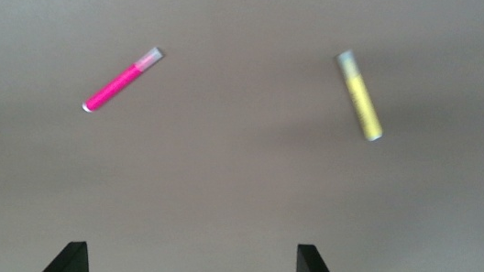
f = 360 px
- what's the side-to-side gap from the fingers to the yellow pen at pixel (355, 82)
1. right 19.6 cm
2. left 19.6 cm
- 1
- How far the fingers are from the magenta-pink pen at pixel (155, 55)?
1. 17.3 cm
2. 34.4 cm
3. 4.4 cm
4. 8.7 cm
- 2
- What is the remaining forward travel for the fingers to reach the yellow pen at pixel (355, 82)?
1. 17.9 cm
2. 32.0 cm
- 2
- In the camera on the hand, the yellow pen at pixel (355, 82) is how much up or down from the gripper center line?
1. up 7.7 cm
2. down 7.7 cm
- 1
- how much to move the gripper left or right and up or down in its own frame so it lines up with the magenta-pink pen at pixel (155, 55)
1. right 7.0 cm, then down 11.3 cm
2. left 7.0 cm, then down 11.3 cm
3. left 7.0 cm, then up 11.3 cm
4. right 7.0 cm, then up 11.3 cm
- 3
